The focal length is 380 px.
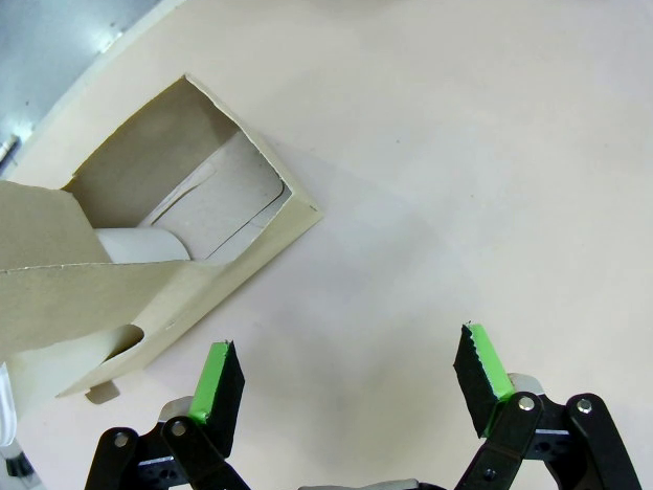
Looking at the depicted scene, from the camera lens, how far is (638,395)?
19.9 centimetres

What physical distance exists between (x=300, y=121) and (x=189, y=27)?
13.8 cm

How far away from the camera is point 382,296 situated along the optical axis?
0.232 meters

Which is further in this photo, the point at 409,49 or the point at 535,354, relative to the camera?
the point at 409,49

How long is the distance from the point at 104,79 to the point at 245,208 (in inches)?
7.57

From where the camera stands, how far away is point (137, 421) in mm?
251

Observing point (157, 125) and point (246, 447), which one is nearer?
point (157, 125)

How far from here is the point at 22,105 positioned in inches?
56.06

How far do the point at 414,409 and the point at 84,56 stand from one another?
194.4 centimetres

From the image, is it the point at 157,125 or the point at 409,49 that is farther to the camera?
the point at 409,49

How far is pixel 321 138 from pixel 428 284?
11.6 centimetres

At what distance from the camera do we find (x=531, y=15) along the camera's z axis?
228 millimetres

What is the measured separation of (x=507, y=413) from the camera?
0.083m

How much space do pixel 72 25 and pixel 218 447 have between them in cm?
222.2

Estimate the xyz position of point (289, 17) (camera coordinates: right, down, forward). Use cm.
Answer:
(-2.8, -17.4, 25.4)

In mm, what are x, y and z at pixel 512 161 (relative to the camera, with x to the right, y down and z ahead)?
(122, -55, 226)

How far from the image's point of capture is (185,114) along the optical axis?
0.191 m

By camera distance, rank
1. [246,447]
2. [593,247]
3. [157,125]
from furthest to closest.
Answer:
[246,447]
[593,247]
[157,125]

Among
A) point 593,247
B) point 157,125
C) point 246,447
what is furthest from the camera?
point 246,447

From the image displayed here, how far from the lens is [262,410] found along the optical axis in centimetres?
23.8

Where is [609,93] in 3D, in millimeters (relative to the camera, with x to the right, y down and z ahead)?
(217, -117, 216)

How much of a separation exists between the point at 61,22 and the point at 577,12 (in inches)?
90.90

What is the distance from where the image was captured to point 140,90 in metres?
0.268
